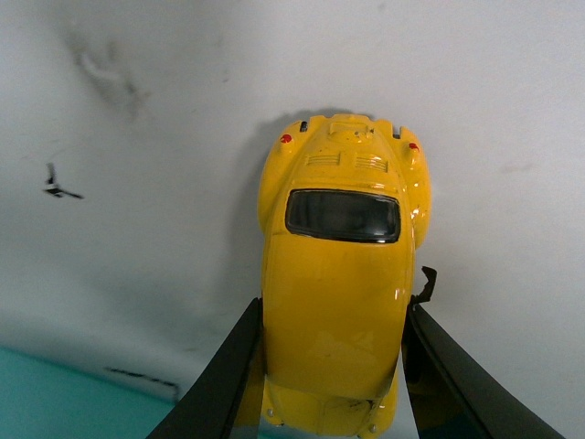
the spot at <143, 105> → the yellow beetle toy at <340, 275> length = 8.3 cm
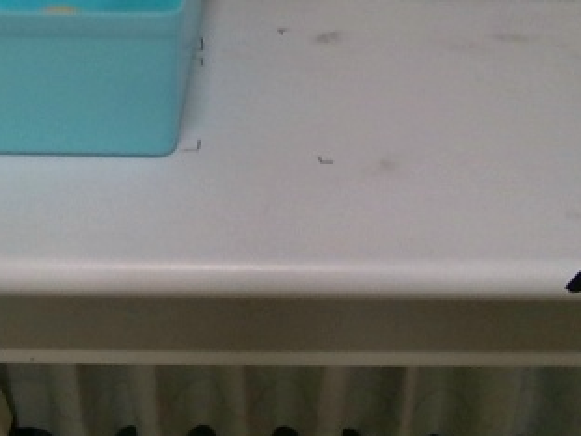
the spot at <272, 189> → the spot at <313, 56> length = 22.3 cm
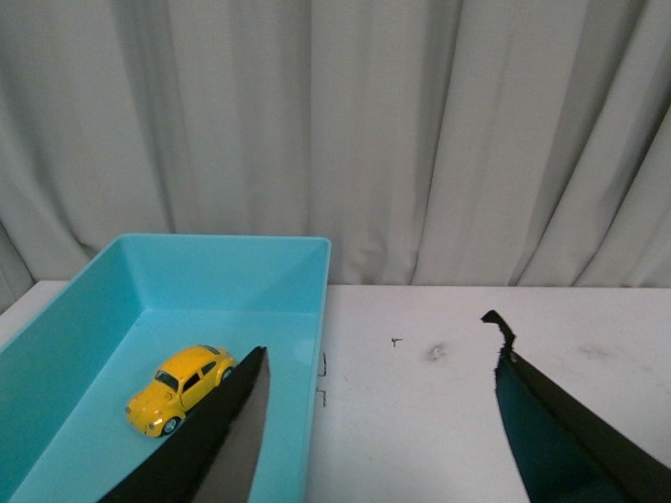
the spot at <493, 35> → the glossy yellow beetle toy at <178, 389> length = 41.6 cm
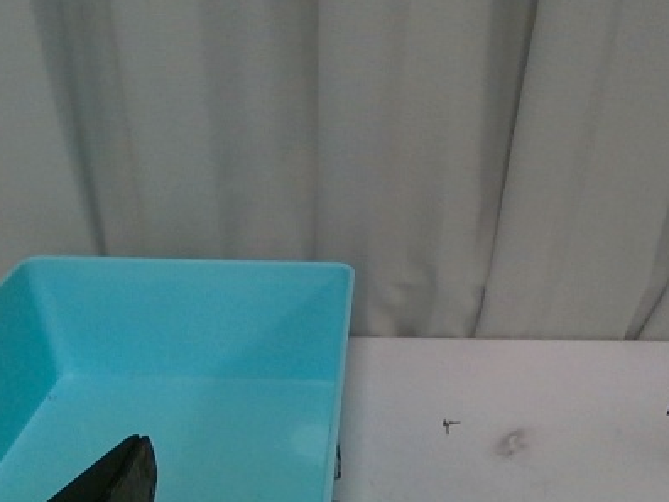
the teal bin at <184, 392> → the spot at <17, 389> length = 11.5 cm
